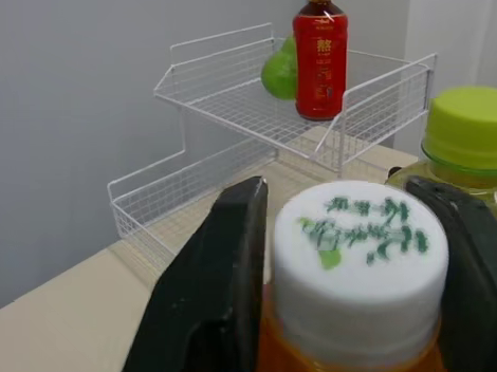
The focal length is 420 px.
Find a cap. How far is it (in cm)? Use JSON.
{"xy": [360, 259], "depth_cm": 6.6}
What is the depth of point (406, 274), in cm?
6.4
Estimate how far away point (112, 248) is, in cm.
44.9
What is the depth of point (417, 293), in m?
0.062
